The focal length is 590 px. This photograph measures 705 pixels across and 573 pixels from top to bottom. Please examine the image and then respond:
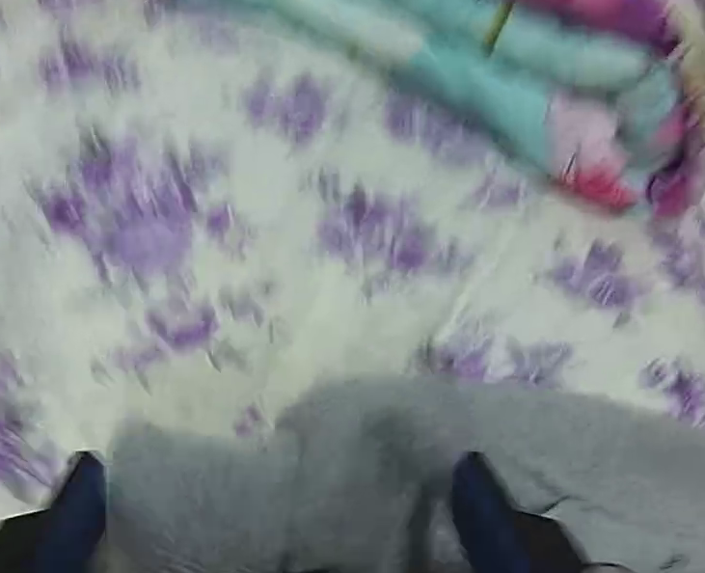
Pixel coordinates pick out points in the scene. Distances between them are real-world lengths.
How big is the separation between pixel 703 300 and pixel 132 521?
0.281 m

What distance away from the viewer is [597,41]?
0.257 m

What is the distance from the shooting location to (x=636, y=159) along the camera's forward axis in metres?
0.278

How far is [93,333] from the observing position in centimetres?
16.6

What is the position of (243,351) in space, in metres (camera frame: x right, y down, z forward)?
(-0.033, 0.020, 0.179)

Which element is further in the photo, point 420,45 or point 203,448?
point 420,45

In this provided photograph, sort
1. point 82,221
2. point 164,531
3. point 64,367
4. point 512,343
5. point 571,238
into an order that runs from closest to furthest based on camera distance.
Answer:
point 164,531 → point 64,367 → point 82,221 → point 512,343 → point 571,238

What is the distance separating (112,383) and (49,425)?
2.3cm

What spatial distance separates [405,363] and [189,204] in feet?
0.310

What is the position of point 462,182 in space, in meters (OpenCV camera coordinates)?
(0.050, -0.046, 0.262)

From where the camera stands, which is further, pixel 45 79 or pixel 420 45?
pixel 420 45

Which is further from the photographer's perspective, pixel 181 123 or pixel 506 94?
pixel 506 94

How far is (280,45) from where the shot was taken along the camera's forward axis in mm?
284

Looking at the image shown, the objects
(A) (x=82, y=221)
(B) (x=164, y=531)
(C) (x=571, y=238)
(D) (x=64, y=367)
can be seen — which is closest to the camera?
(B) (x=164, y=531)

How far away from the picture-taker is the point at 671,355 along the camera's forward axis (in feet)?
0.762

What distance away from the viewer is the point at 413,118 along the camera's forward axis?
0.280 metres

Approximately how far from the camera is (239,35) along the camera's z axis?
281 mm

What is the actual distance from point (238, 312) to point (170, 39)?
0.525ft

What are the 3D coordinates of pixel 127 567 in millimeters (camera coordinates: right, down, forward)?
(-54, 69, 126)

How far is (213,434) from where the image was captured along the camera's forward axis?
16.0 centimetres

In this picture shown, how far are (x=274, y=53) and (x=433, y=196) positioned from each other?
110mm

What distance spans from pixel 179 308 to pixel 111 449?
0.052 m

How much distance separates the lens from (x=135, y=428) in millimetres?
153
